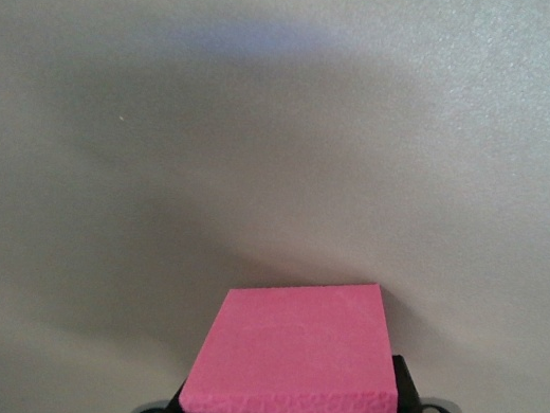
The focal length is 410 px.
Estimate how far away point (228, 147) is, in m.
0.147
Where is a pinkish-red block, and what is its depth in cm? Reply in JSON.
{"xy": [290, 393], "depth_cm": 11.2}
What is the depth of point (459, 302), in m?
0.163
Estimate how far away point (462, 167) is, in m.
0.144
